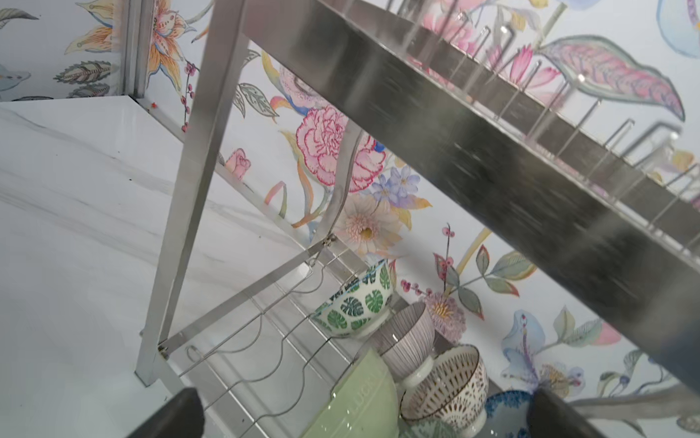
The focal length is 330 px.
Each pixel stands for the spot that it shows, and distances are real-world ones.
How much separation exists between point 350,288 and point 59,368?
27.9 centimetres

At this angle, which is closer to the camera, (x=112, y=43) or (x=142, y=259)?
(x=142, y=259)

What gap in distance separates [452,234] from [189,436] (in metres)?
0.46

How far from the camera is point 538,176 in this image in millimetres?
107

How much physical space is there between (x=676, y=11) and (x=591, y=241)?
0.38 meters

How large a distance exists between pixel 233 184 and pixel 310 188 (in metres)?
0.16

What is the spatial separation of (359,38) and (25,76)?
0.71m

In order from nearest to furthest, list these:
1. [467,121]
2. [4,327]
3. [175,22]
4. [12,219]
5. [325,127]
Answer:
[467,121], [4,327], [12,219], [325,127], [175,22]

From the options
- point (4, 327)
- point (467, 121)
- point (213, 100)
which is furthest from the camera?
point (4, 327)

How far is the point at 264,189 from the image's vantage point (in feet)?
2.11

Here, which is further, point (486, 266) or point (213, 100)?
point (486, 266)

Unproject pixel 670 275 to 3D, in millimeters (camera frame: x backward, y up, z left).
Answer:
(-98, -16, -98)

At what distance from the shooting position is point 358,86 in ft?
0.43

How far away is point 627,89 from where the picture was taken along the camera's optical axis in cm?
35.4

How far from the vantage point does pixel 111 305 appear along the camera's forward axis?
1.238 ft

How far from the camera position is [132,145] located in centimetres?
56.8

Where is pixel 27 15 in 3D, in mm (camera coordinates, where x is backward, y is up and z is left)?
(-523, 290, 490)

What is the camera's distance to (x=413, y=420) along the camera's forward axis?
360mm

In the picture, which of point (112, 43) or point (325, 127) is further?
point (112, 43)

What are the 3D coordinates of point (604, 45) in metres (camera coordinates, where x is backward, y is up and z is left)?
(-0.352, 0.177, -0.280)

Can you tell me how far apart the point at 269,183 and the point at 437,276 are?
343mm

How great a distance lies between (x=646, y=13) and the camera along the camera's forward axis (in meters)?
0.33

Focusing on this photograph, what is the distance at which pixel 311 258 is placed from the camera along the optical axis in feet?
1.68
